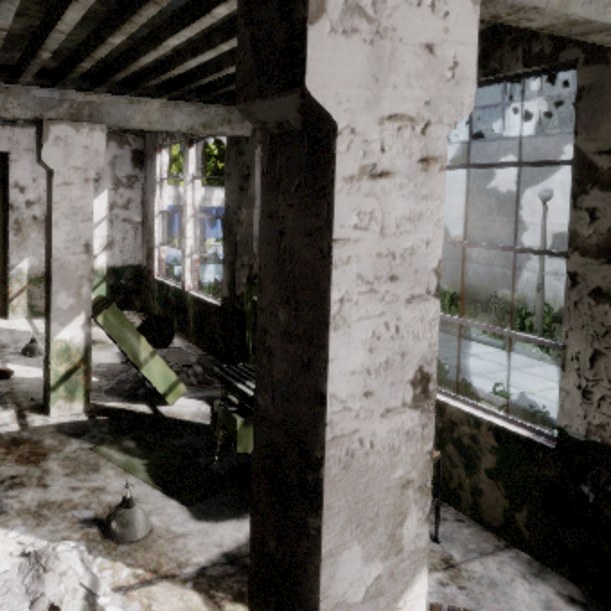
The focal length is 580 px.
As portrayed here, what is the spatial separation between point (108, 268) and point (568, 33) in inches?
482

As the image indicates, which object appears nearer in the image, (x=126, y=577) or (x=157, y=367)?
(x=126, y=577)

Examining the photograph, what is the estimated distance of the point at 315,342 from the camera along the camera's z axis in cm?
229

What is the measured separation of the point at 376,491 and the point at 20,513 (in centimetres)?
428

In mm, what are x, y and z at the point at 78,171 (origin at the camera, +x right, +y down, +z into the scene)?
(-3015, -1769, 7075)

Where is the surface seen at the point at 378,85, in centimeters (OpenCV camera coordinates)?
(26, -83, 214)

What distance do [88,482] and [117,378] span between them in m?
3.31

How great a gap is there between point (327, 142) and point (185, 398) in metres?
7.07

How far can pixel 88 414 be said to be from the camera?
7.72 m

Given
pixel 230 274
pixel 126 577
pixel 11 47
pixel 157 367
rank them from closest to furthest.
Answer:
pixel 126 577, pixel 11 47, pixel 157 367, pixel 230 274

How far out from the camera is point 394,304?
93.0 inches

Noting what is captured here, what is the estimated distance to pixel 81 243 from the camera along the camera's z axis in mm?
7293

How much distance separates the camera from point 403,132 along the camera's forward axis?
7.35 ft

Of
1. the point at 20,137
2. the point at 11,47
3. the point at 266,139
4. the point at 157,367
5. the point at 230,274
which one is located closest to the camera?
the point at 266,139

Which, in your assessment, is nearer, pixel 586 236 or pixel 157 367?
pixel 586 236

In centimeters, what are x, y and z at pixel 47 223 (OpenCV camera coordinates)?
(-354, -111, 733)

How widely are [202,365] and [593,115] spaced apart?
667 cm

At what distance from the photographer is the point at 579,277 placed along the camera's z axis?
16.4 ft

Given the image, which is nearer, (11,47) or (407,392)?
(407,392)

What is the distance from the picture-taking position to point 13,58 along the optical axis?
633cm

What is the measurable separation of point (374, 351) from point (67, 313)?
6.09 m

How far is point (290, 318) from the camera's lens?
2422 millimetres

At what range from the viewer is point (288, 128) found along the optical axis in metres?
2.31
